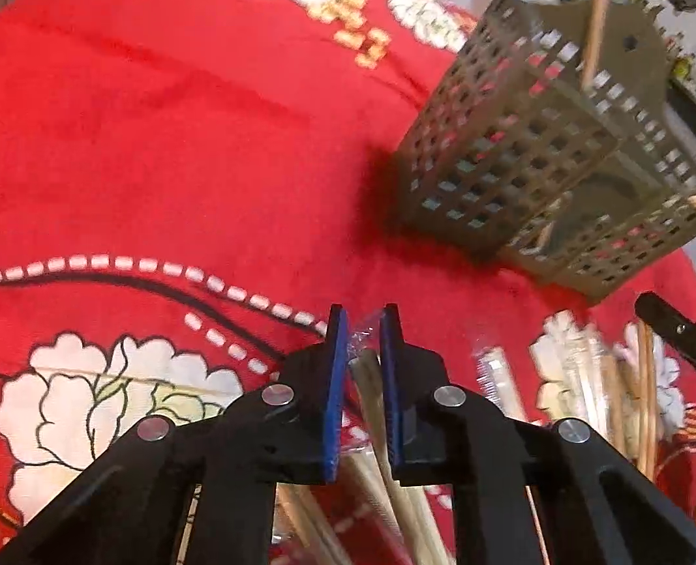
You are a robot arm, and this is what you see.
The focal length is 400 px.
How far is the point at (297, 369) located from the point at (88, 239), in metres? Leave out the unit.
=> 0.09
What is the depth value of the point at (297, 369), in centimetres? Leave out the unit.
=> 10
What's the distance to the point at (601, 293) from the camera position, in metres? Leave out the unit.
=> 0.25
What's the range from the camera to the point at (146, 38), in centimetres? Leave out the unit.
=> 18
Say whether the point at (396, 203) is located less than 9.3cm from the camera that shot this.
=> no
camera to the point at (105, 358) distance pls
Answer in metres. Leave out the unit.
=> 0.11
